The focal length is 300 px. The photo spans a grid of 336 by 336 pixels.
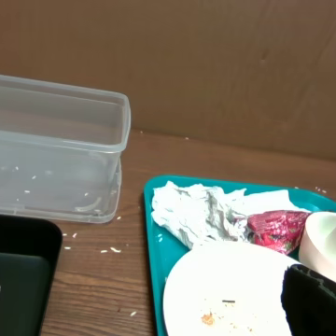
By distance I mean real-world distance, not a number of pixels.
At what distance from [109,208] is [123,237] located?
5.1 centimetres

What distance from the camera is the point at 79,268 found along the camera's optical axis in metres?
0.292

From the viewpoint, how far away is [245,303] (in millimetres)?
284

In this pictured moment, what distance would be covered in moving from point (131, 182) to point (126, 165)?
4.7 cm

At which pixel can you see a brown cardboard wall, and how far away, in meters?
[214, 56], 0.552 meters

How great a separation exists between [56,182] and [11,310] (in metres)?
0.138

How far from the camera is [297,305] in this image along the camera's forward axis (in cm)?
9.1

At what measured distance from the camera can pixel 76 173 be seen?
1.056 feet

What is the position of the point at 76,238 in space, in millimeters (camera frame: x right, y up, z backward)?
(-101, -77, -325)

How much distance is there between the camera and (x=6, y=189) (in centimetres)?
33.3

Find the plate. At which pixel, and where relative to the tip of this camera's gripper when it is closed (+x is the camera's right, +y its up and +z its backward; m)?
(232, 290), offset (0.071, -0.083, -0.201)

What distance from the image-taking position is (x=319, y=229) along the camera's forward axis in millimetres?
351

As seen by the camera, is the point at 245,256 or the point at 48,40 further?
the point at 48,40

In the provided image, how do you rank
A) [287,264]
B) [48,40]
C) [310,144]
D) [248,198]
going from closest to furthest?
[287,264], [248,198], [48,40], [310,144]

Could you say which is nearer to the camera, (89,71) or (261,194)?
(261,194)

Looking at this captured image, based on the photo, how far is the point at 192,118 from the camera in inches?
24.21

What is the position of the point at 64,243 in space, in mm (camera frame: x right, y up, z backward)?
(-110, -81, -315)

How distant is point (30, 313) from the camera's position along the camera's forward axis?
0.782ft

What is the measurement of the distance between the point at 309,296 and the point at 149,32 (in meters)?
0.515
